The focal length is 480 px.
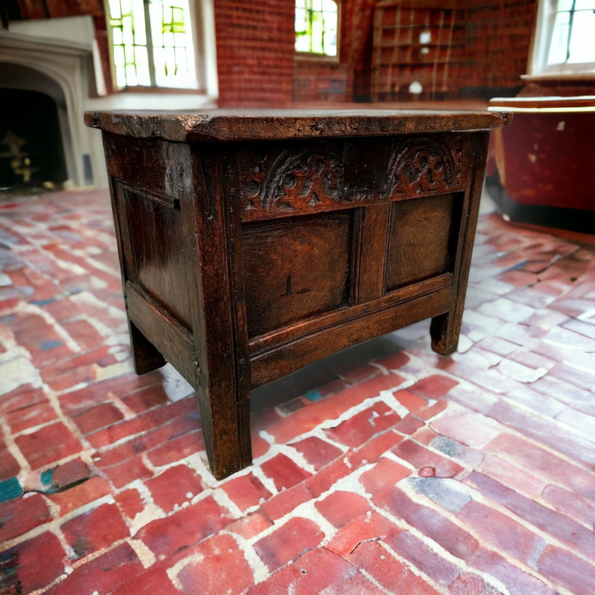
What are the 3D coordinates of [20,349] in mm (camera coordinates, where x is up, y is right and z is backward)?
(-233, -1244, -2166)

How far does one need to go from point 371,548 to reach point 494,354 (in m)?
1.23

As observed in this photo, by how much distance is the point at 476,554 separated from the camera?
116cm

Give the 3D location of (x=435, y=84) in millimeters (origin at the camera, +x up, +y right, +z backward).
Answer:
(2640, 1712, -5965)

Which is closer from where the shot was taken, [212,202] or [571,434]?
[212,202]

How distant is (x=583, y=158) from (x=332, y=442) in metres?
3.55

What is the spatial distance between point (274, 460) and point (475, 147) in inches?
51.1

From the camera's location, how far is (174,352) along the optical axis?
1463 millimetres

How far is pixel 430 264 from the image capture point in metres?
1.84

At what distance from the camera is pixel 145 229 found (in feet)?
4.85

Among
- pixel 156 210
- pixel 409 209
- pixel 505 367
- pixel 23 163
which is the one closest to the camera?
pixel 156 210

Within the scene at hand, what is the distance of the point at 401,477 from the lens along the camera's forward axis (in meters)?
1.40

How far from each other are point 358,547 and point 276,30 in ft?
20.1

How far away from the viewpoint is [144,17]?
5461 mm

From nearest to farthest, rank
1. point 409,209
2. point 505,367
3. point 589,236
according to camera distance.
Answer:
point 409,209
point 505,367
point 589,236

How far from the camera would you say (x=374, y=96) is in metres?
6.51

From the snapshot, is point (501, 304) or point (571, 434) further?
point (501, 304)

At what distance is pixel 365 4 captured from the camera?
6266mm

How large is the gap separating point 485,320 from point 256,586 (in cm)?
181

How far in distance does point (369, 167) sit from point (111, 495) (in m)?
1.19

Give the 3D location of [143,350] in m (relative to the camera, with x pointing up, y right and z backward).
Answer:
(-0.21, -0.62, -1.92)

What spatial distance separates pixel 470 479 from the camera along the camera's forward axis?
54.7 inches

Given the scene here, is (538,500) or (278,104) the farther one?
(278,104)
